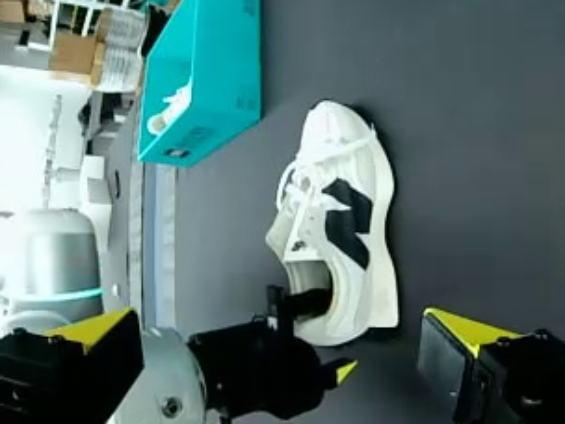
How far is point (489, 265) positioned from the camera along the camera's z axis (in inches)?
12.86

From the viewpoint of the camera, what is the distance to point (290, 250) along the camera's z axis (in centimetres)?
40.8

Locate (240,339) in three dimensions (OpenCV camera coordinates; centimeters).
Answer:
(-3.5, 10.9, 31.9)

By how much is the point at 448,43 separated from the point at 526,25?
0.096 meters

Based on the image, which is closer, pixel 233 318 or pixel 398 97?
pixel 398 97

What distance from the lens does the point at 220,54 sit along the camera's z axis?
0.654 m

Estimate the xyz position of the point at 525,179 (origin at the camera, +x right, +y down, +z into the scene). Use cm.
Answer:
(21.6, -2.4, 29.9)

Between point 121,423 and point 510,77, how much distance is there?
432 millimetres

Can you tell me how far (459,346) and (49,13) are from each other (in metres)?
5.202

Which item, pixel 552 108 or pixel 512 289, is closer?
pixel 552 108

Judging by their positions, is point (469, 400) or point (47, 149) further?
point (47, 149)

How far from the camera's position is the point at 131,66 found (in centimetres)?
274.2

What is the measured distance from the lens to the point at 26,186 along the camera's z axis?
3940 millimetres

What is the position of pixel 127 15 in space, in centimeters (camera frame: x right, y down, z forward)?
(-129.6, -159.5, 275.2)

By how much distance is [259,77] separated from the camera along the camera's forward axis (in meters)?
0.695

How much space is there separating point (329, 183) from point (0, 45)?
5.415 metres

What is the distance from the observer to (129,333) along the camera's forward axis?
0.346 feet

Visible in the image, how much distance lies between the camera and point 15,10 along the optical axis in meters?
3.456

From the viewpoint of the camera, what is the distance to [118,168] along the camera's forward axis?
6.453 ft

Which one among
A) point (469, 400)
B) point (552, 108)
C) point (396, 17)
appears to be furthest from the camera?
point (396, 17)

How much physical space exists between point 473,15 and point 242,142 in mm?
497

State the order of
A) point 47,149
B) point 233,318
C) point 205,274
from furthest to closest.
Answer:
1. point 47,149
2. point 205,274
3. point 233,318

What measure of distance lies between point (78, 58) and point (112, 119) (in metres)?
0.901
